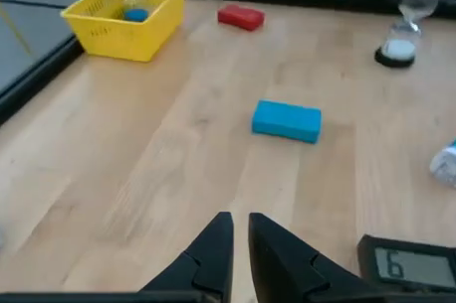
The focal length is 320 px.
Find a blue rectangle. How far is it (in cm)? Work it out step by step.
Pixel: (288, 120)
Opposite edges: (254, 116), (320, 126)
Apparent size = sqrt((320 - 254)^2 + (126 - 116)^2) = 67 px
Real size: about 6.1 cm
Depth = focal length * real size / apparent size = 320 * 6.1 / 67 = 29.1 cm
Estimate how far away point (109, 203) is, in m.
0.262
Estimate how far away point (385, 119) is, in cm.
32.4
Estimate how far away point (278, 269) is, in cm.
7.5
